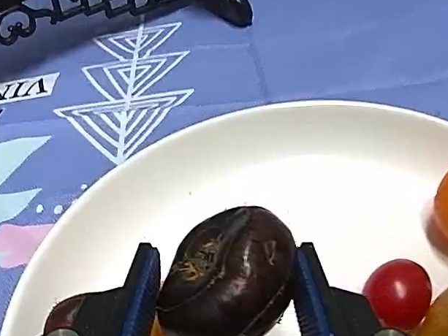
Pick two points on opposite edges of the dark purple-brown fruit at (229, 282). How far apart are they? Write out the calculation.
True span: about 3.0 cm
Edge pixels: (174, 258), (285, 307)
Apparent span = sqrt((285 - 174)^2 + (307 - 258)^2) = 121 px
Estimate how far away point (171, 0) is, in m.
0.435
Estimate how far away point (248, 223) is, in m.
0.113
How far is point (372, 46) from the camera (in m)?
0.345
